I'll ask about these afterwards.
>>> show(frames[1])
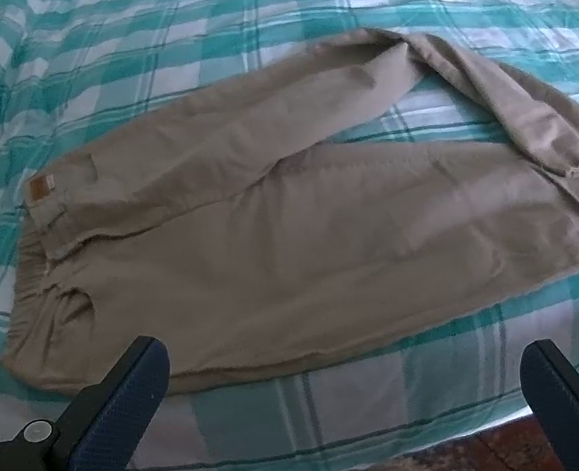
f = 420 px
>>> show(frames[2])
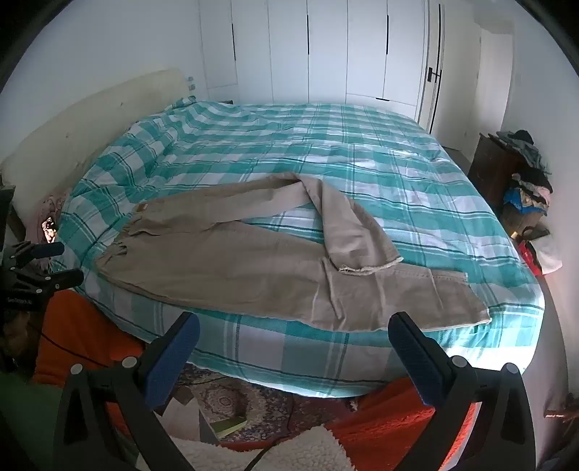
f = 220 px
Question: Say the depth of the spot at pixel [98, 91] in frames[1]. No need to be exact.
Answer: 628 millimetres

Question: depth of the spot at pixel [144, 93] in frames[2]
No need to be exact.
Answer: 975 millimetres

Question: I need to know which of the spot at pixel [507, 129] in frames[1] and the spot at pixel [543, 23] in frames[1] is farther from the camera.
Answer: the spot at pixel [543, 23] in frames[1]

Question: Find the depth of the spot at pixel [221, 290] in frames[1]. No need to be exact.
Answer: 383 millimetres

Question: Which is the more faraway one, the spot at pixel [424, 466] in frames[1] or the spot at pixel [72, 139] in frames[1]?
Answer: the spot at pixel [424, 466] in frames[1]

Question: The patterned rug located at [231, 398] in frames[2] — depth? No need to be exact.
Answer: 640 millimetres

